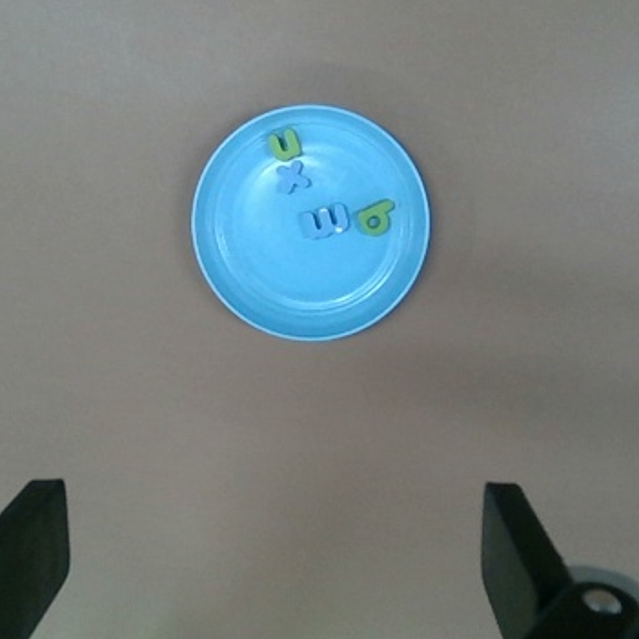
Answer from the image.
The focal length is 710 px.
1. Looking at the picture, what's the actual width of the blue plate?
That'd be about 7.9 in.
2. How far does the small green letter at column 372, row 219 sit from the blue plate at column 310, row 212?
My estimate is 2.1 in.
